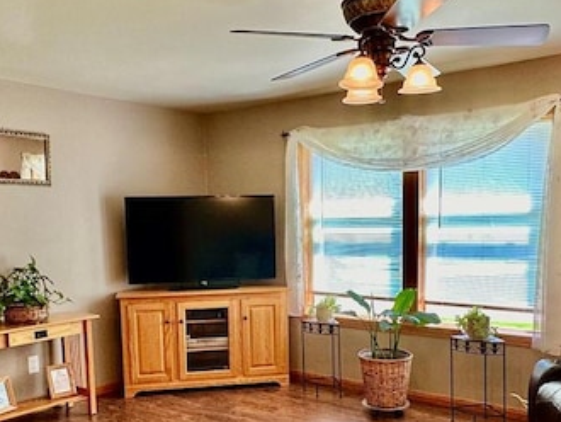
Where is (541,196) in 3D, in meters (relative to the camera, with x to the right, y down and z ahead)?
(1.77, -0.08, 3.90)

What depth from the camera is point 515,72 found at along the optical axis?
4.03 m

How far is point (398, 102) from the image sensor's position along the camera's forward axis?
14.8ft

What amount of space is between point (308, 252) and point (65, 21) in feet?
9.04

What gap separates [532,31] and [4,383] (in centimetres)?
387

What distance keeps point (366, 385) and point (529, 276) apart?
4.56ft

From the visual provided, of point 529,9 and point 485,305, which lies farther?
point 485,305

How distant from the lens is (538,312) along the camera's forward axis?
12.4 ft

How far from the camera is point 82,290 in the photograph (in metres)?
4.65

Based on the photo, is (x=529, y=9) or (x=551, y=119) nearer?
(x=529, y=9)

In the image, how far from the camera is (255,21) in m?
3.09

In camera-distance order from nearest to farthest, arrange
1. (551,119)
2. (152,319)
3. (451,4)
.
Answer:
(451,4) → (551,119) → (152,319)

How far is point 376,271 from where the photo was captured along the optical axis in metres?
4.67

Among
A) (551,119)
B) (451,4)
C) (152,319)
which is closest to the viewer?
(451,4)

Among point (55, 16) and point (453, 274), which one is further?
point (453, 274)

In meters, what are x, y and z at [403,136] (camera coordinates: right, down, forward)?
(0.94, -0.54, 4.42)

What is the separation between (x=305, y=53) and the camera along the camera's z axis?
370 centimetres

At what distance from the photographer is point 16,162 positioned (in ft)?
14.0

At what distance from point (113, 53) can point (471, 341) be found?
2976 mm

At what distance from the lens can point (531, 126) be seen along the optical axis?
12.9 ft

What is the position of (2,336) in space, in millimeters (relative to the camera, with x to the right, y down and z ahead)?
(-1826, 828, 3681)

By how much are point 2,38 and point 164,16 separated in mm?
993

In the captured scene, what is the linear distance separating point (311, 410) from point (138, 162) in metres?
2.63
